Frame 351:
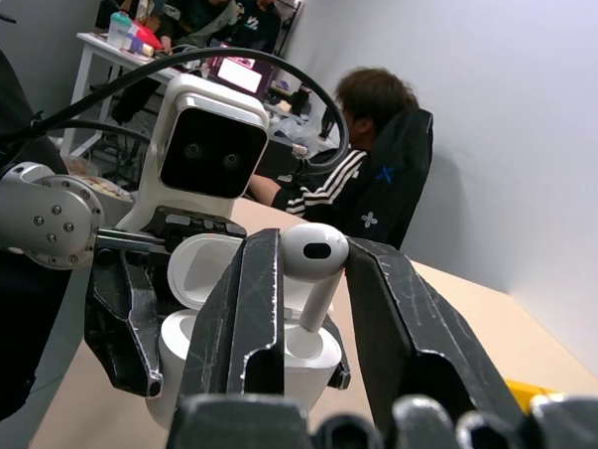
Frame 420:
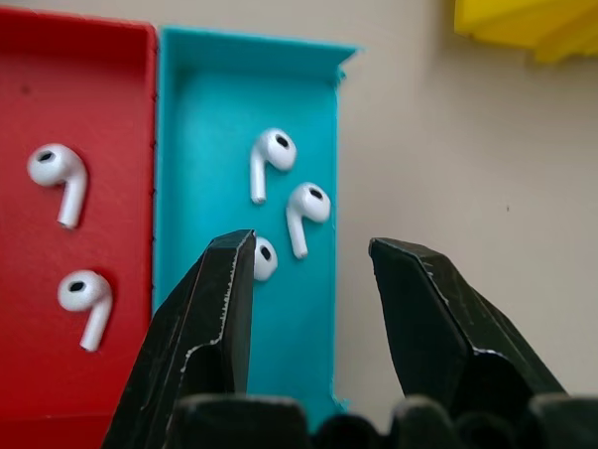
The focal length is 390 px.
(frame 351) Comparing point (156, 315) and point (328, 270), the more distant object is point (156, 315).
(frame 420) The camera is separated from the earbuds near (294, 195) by 17cm.
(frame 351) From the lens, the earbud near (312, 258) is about 10cm away.
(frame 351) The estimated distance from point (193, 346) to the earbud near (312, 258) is 4cm.
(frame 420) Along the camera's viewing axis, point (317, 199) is 17cm out.
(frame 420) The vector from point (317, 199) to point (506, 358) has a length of 11cm.
